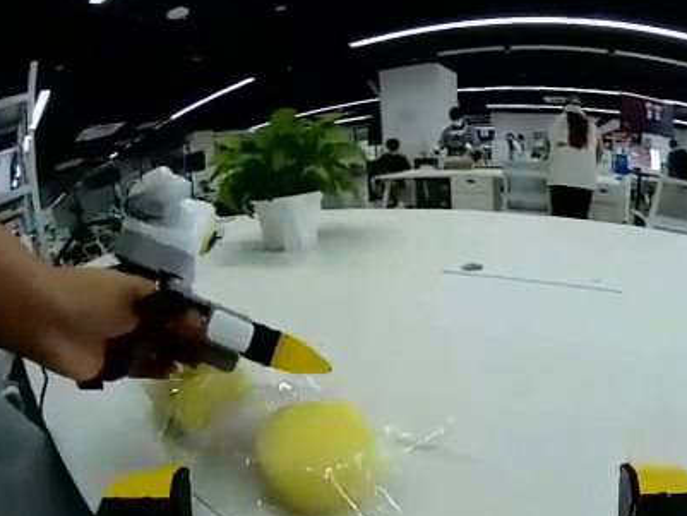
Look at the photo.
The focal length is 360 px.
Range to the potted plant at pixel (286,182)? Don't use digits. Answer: Seventy-nine centimetres
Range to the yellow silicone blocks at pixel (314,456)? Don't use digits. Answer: Nineteen centimetres
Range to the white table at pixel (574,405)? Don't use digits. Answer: Twenty-three centimetres
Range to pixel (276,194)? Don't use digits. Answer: Eighty-one centimetres
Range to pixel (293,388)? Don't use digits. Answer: Thirty-two centimetres
